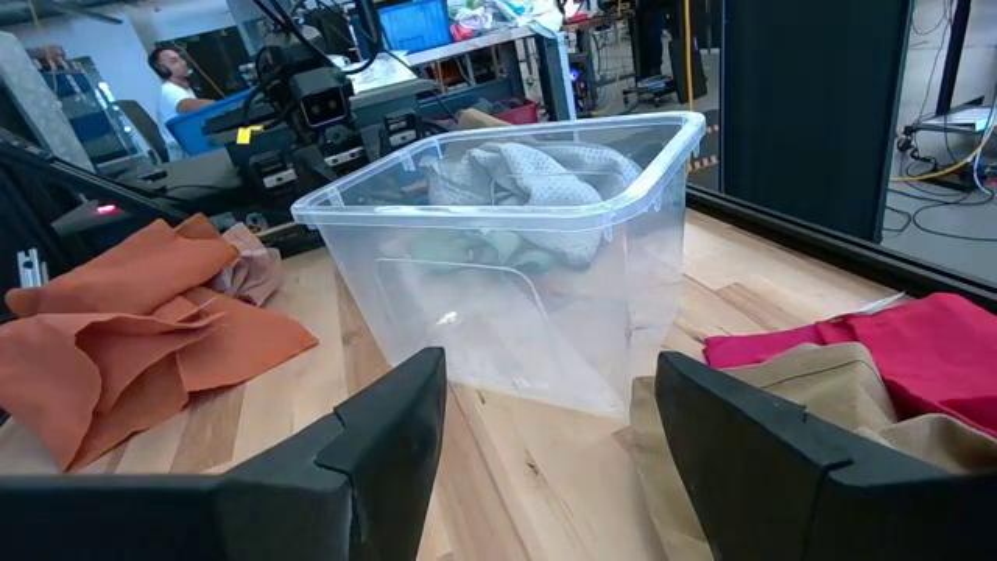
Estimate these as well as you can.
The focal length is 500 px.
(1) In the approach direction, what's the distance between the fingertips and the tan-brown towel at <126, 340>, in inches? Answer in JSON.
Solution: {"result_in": 10.9}
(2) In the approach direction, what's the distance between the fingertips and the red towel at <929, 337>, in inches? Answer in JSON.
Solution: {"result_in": 7.0}
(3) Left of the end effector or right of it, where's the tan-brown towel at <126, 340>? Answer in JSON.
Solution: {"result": "left"}
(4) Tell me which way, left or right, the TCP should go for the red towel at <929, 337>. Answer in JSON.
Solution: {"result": "right"}
